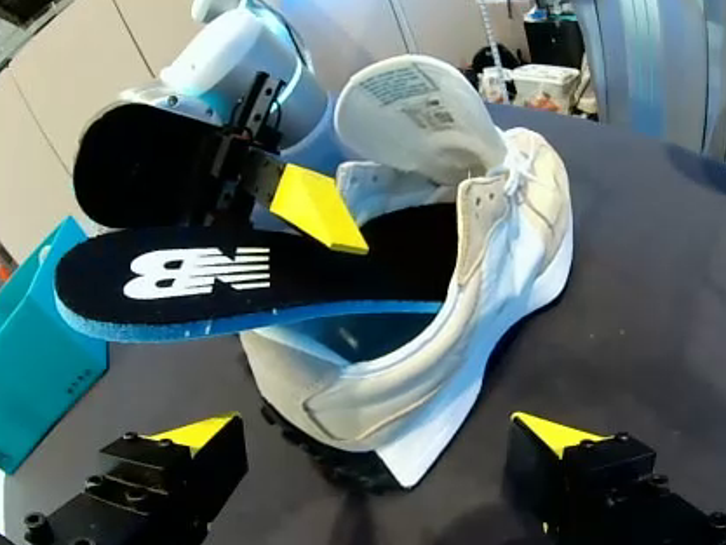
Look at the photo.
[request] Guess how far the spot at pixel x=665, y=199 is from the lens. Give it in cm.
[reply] I'd say 24.3 cm.
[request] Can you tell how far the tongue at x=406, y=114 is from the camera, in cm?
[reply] That's 18.1 cm.
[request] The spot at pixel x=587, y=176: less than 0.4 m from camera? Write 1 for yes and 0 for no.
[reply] 1
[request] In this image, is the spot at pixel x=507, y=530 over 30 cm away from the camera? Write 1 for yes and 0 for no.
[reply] 0
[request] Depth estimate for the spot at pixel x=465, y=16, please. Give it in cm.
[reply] It's 215.3 cm away.
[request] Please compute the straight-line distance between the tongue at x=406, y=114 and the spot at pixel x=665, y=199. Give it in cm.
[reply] That's roughly 25.6 cm.
